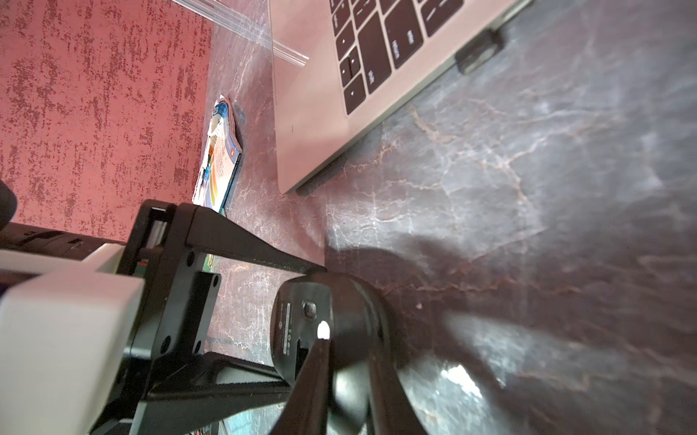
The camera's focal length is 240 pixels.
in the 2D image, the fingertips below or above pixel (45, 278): below
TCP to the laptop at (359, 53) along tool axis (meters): 0.103
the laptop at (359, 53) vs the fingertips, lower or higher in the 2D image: higher
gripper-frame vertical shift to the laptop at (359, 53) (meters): up by 0.102
